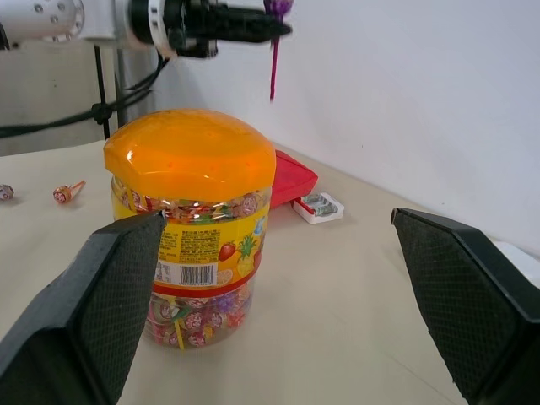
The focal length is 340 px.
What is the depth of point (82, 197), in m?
0.544
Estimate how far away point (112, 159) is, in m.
0.259
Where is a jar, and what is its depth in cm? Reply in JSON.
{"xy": [199, 166], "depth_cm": 24.0}
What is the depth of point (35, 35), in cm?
28.8
